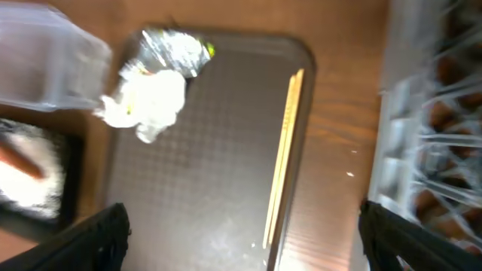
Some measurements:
**Question:** What forward distance along the tool axis separates the fingertips from the wrapper near (173, 49)? [centimeters] Number only.
**Answer:** 29.0

**Question:** What forward distance along the tool axis separates the fingertips from the chopsticks near (285, 157)? [centimeters] Number only.
**Answer:** 21.8

**Question:** What forward distance along the tool axis separates the fingertips from the brown tray near (203, 173)? [centimeters] Number only.
**Answer:** 23.2

**Question:** in my own camera frame should I move up or down so I'm pointing straight at the wrapper near (173, 49)
**Answer:** up

**Question:** Identify whether the brown tray near (203, 173) is left or right of the gripper in the image.
**Answer:** left

**Question:** Lateral offset direction of the wrapper near (173, 49) relative to the TCP: left or right?
**Answer:** left

